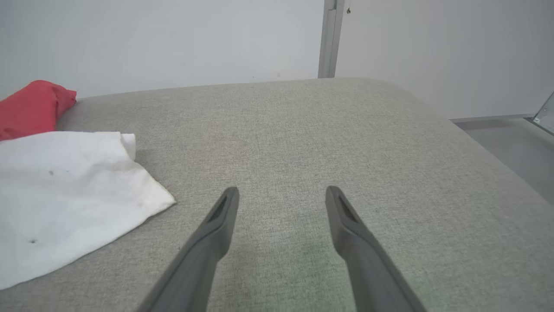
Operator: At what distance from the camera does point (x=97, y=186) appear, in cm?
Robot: roughly 15.0 cm
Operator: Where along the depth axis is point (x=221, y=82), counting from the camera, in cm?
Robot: roughly 53.8 cm
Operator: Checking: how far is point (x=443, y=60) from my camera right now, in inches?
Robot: roughly 24.9 in
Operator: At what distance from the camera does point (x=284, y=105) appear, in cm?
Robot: roughly 28.6 cm
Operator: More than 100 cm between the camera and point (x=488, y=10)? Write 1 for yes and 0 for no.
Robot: 0
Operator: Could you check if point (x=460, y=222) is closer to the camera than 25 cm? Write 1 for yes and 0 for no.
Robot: 1
